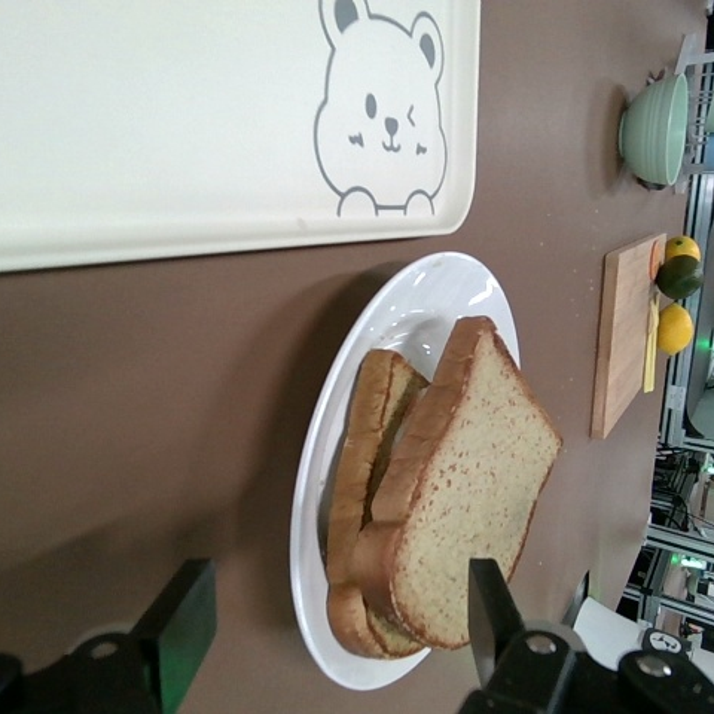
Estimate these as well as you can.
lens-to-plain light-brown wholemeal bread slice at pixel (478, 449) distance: 27.4 centimeters
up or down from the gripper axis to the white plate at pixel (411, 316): Up
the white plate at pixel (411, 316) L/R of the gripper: Right
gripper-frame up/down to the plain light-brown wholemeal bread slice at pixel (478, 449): 1.2 centimeters up
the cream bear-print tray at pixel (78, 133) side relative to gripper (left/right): Left
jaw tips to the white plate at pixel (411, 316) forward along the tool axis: 13.2 centimeters
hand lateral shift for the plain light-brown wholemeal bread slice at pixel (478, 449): 5.8 centimeters right
